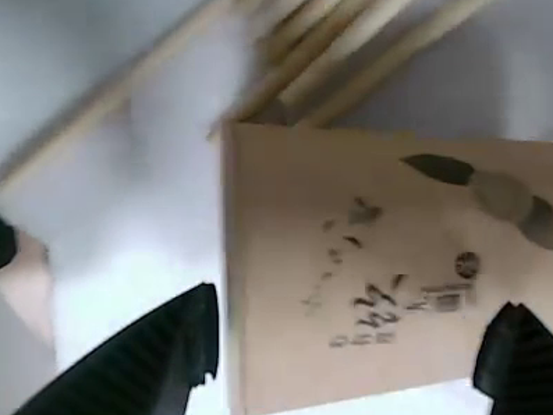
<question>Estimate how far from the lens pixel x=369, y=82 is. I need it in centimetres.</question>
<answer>Approximately 17.1 centimetres.</answer>
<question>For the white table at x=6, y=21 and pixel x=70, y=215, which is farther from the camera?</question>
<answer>Pixel x=70, y=215.</answer>
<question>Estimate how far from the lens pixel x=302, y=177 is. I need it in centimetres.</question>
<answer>Approximately 12.9 centimetres.</answer>
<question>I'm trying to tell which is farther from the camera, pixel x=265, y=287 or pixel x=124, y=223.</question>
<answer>Pixel x=124, y=223.</answer>
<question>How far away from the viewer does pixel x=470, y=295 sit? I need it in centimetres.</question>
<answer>Approximately 13.6 centimetres.</answer>
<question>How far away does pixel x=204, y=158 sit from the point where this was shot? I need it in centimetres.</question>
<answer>Approximately 17.8 centimetres.</answer>
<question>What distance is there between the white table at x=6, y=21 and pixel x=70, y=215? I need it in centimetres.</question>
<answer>Approximately 5.6 centimetres.</answer>
